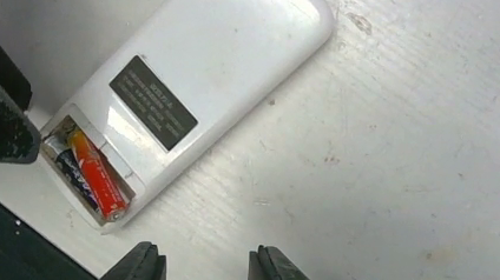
Q: To make more packing room between the gripper and the orange battery at (110, 199), which direction should the orange battery at (110, 199) be pushed, as seen from the camera, right or left?
A: left
Q: Would a rule saying the gripper must be to the left of the dark battery at (58, 150), in the camera's view, be satisfied?
A: no
Q: If you covered the right half of this photo with your hand, would most of the dark battery at (58, 150) still be visible?
A: yes
